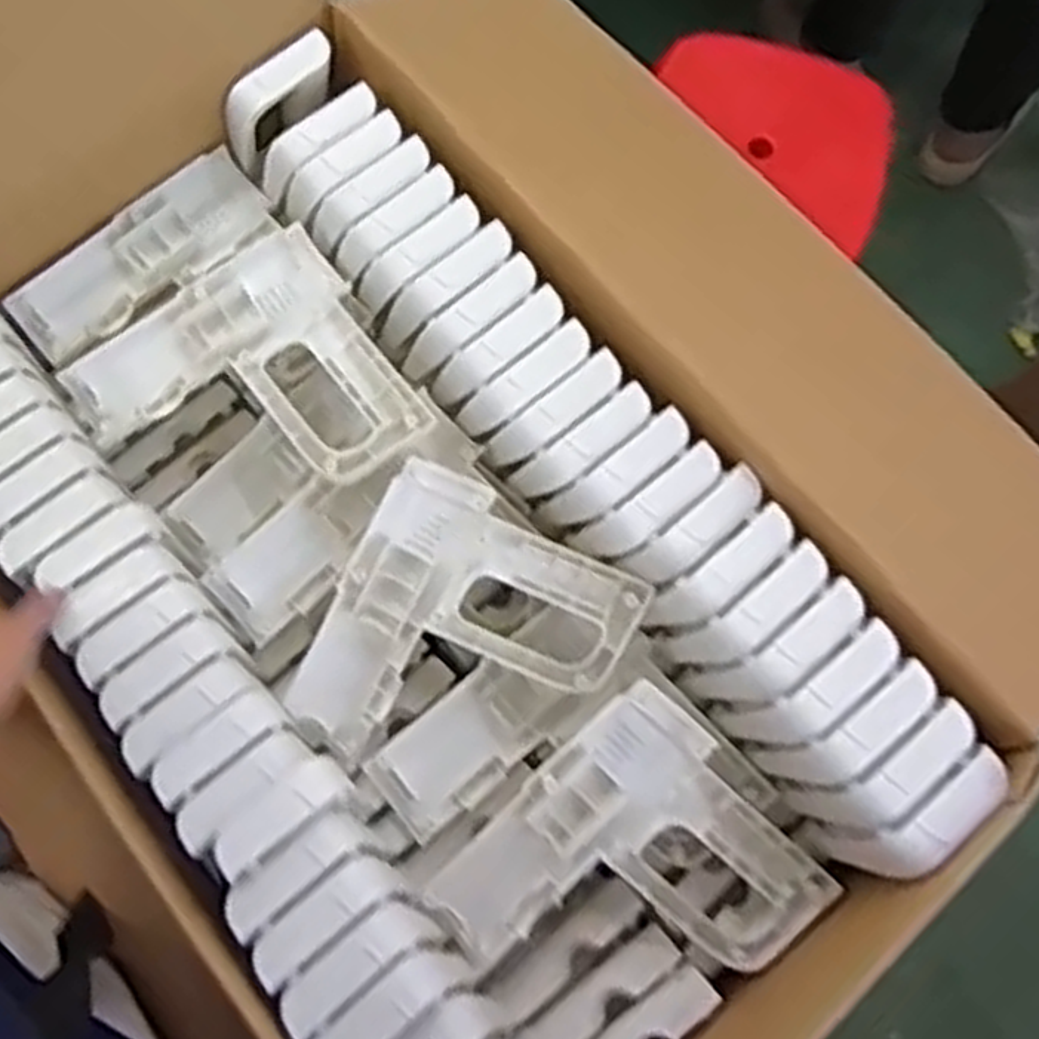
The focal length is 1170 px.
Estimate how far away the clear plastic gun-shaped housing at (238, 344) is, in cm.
83.5
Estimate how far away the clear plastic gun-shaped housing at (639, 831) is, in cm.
74.9
